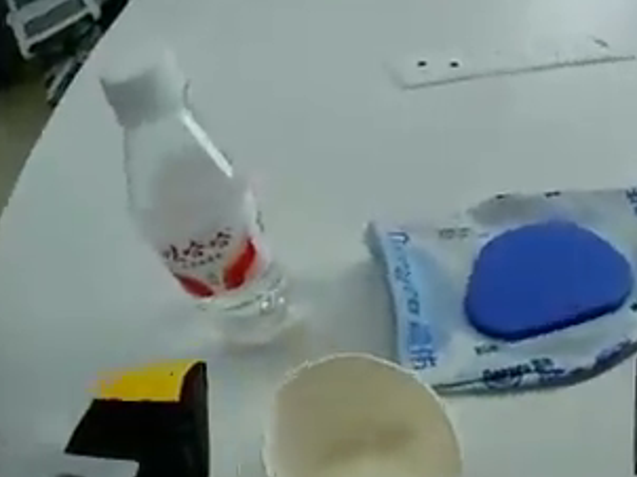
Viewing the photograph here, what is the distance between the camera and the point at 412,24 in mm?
493

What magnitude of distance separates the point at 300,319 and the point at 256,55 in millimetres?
352

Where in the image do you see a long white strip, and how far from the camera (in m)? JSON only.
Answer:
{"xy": [505, 62], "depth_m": 0.411}

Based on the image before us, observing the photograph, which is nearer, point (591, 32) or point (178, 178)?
point (178, 178)

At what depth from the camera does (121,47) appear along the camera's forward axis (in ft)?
1.997

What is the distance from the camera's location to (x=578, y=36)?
428 millimetres

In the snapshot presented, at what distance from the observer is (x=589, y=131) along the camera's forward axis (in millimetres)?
326

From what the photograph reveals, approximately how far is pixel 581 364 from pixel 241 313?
190mm

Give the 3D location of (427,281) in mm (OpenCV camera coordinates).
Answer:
(64, 27, 262)

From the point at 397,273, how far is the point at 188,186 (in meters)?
0.133

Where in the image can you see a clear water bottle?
[199, 220]

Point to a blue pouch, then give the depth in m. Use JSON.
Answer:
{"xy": [547, 279], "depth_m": 0.244}

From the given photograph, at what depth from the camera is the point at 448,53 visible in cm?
43.6

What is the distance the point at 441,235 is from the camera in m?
0.279

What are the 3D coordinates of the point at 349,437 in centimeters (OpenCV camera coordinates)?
(1.0, 9.2, 19.0)

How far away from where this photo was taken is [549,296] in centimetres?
23.8

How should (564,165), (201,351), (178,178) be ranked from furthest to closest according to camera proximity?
(564,165), (201,351), (178,178)

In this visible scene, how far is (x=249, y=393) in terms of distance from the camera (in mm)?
250

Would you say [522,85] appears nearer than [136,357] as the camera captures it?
No

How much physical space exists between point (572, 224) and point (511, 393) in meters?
0.124

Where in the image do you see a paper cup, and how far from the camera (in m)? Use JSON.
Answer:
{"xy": [361, 444], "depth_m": 0.190}
